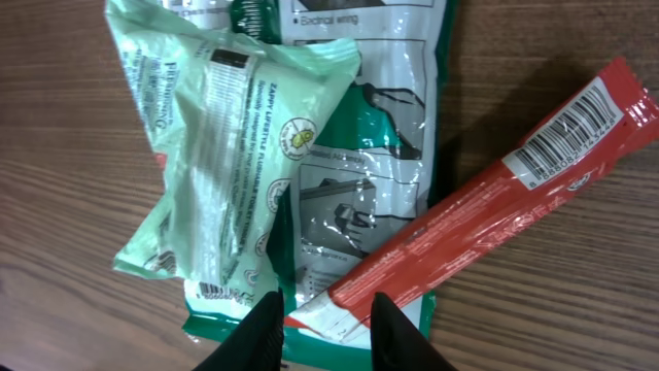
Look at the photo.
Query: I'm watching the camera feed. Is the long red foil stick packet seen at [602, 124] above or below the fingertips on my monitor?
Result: above
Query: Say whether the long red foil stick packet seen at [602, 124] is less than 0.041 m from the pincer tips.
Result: nope
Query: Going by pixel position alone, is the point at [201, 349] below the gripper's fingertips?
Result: yep
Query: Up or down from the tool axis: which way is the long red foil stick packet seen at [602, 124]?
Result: up
